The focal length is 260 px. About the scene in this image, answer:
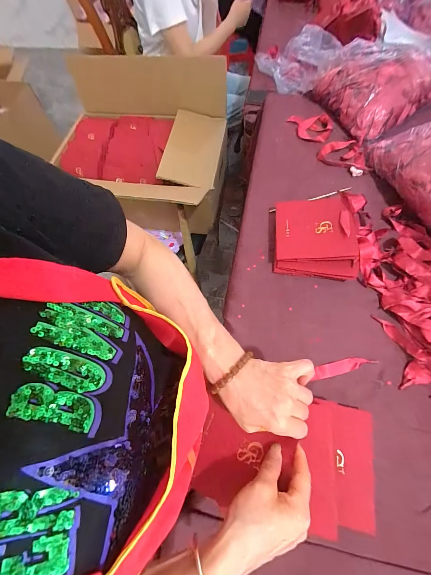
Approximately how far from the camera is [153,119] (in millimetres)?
1099

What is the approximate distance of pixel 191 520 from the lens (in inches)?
13.56

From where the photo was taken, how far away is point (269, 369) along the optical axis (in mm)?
284

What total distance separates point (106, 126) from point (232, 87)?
0.719m

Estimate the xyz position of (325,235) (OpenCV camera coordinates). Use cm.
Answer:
(20.6, -9.8, 48.5)

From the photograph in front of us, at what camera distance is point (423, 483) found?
0.359m

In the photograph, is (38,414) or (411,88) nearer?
(38,414)

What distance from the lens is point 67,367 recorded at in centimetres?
15.3

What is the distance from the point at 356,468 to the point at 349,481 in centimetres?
2.0

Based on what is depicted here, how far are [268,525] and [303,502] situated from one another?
0.128 ft

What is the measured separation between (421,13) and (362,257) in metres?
1.202

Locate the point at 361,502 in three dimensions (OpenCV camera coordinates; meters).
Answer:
(0.190, 0.281, 0.338)

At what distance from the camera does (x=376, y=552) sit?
333 mm

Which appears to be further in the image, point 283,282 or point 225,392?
point 283,282

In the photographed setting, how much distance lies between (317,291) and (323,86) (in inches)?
23.51

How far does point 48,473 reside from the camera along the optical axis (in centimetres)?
13.9

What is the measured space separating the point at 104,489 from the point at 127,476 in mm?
14

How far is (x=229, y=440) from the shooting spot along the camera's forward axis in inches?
13.14

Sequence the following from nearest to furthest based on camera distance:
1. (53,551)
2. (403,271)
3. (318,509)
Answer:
(53,551)
(318,509)
(403,271)

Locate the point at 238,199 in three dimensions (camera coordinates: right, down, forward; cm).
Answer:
(14.2, -55.6, 162.7)

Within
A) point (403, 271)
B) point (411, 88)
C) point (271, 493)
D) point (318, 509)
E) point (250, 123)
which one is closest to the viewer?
point (271, 493)

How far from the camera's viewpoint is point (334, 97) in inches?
26.62

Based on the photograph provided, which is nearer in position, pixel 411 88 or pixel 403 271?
pixel 403 271
